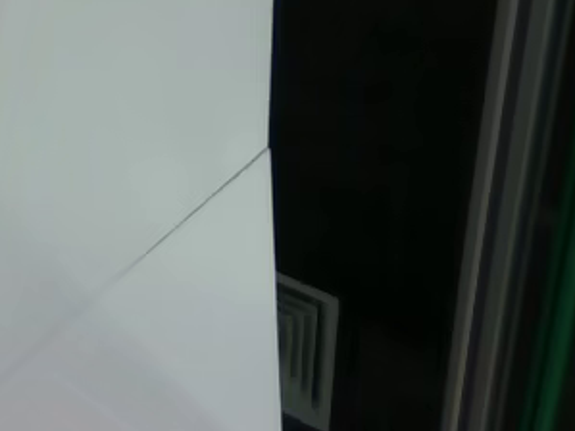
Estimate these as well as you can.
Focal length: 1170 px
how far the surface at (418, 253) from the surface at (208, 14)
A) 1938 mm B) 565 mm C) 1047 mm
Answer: A
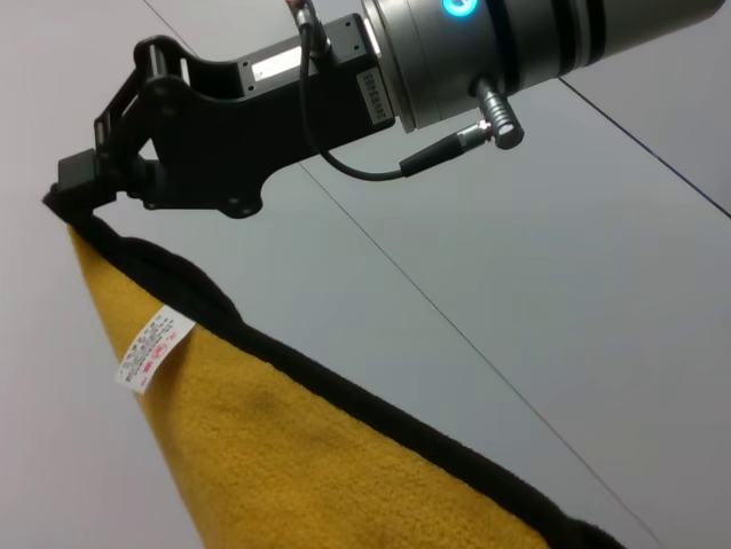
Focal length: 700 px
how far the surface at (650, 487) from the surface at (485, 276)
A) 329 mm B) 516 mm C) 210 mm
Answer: C
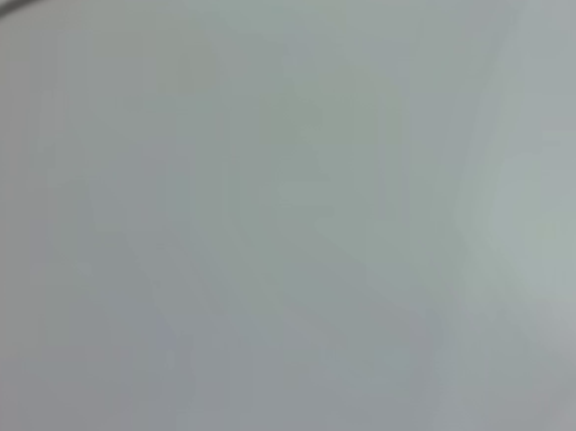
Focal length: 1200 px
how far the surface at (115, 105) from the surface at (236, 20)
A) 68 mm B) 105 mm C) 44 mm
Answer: A
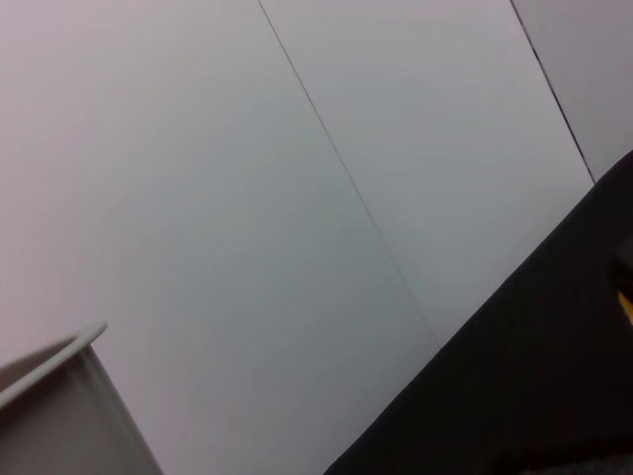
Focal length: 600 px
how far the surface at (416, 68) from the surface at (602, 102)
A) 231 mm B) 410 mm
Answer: A
